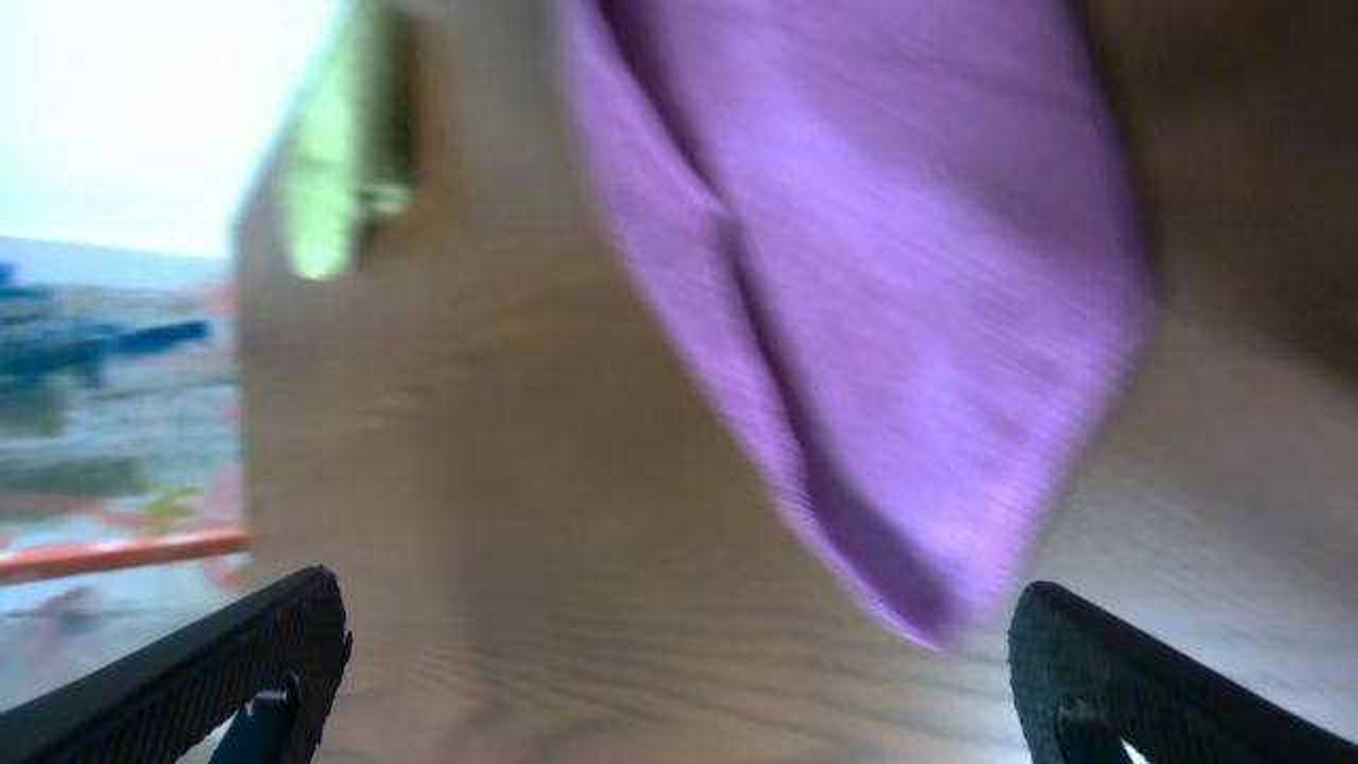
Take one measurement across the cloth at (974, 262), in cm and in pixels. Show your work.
Actual span ≈ 14.0 cm
Edges: (675, 344), (1136, 218)
Apparent span = √((1136 − 675)² + (344 − 218)²) = 478 px
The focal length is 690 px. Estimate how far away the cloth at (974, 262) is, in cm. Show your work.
Depth = focal length × actual span / apparent span = 690 × 14.0 / 478 = 20.2 cm
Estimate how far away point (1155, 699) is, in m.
0.067
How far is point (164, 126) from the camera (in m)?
0.693
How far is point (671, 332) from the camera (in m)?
0.250
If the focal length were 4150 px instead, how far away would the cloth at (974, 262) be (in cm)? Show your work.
Depth = focal length × actual span / apparent span = 4150 × 14.0 / 478 = 121.5 cm
